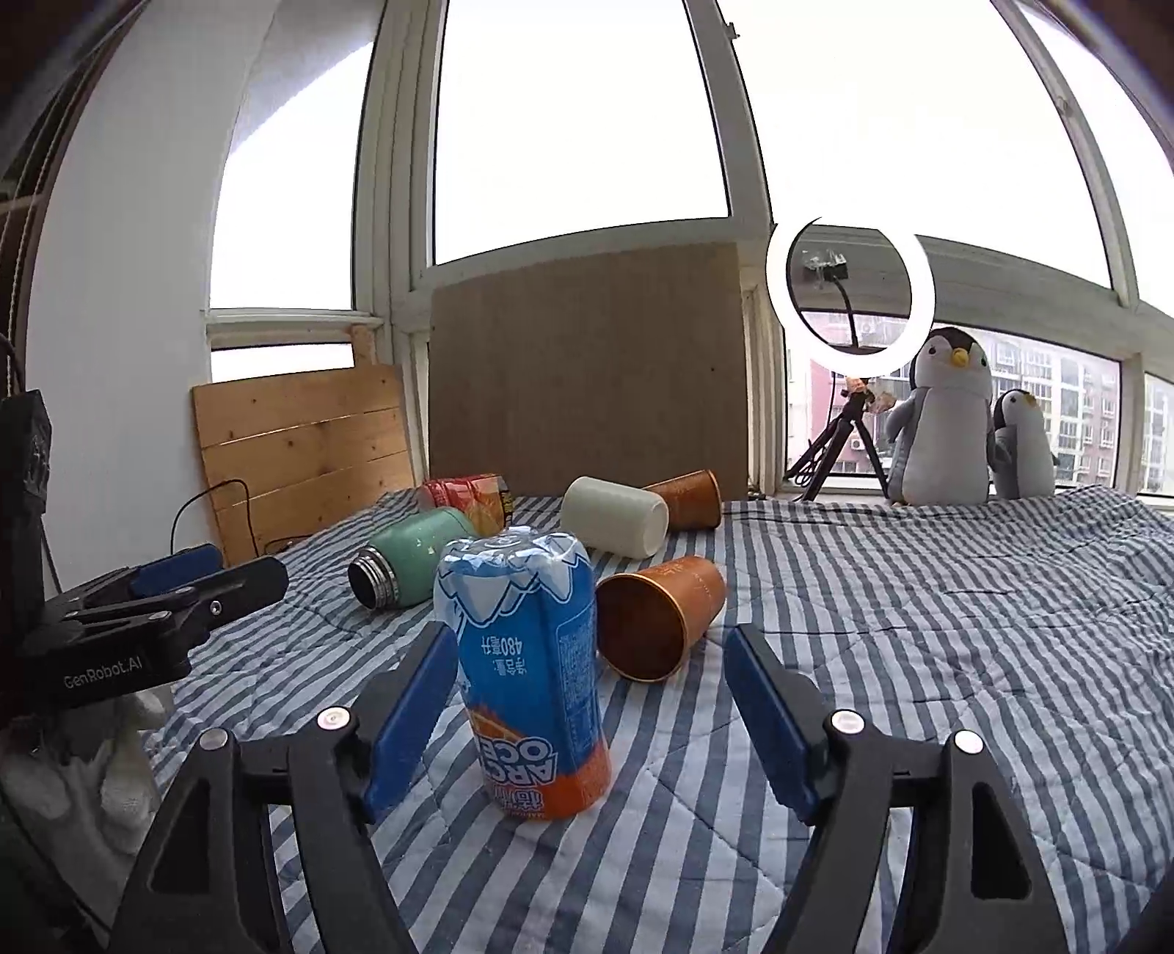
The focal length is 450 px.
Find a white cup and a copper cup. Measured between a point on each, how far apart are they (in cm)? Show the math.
White cup: pixel (613, 518), depth ≈ 45.4 cm
Copper cup: pixel (695, 494), depth ≈ 50.5 cm
Difference across the image ≈ 9.9 cm
Depth difference = 50.5 - 45.4 = 5.1 cm
Total distance = sqrt(difference across the image^2 + depth difference^2) = sqrt(9.9^2 + 5.1^2) = 11.1 cm
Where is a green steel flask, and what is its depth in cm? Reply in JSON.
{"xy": [393, 571], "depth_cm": 36.1}
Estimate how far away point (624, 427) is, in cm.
66.9
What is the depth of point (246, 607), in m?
0.129
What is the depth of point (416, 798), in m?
0.181
